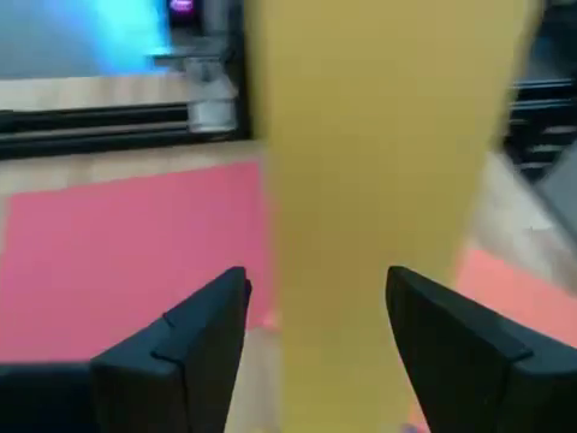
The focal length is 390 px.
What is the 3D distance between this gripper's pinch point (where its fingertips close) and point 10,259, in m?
0.427

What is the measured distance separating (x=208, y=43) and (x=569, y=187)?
1.710 metres

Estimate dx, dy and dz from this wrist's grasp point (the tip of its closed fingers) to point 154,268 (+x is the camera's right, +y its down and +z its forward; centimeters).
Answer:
(-15.4, 3.6, 30.8)

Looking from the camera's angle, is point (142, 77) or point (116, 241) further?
point (142, 77)

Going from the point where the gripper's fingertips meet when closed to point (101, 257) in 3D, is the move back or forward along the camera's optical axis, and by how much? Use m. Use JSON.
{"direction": "forward", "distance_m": 0.310}

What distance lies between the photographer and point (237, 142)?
56.1 centimetres

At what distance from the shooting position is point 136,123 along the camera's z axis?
0.545 metres

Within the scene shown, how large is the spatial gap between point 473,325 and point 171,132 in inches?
20.45

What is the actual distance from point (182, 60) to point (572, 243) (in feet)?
2.072

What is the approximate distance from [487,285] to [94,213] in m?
0.465

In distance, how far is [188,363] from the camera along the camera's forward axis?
6.0cm

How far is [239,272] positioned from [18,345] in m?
0.359

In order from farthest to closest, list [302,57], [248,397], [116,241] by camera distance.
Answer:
1. [116,241]
2. [248,397]
3. [302,57]

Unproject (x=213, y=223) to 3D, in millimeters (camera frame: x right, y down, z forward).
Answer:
(-90, 8, 465)

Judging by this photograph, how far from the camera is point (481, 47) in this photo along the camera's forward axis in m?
0.128

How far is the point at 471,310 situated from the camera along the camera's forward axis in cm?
7.7

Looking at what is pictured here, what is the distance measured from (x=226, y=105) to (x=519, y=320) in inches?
18.14

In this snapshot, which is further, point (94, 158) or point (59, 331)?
point (94, 158)

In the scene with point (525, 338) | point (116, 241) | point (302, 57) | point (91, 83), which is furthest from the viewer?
point (91, 83)

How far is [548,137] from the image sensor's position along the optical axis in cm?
69.1

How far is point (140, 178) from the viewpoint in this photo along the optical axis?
0.499 meters

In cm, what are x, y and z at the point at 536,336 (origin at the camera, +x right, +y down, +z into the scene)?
(4.3, 2.1, 6.7)

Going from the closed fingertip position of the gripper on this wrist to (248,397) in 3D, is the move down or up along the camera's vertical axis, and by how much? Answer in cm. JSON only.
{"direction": "down", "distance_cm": 14.1}

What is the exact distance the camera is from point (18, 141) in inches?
19.61

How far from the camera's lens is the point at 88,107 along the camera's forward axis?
0.535m

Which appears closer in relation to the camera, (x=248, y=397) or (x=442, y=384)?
(x=442, y=384)

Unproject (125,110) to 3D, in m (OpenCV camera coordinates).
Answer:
(-0.230, -0.150, 0.547)
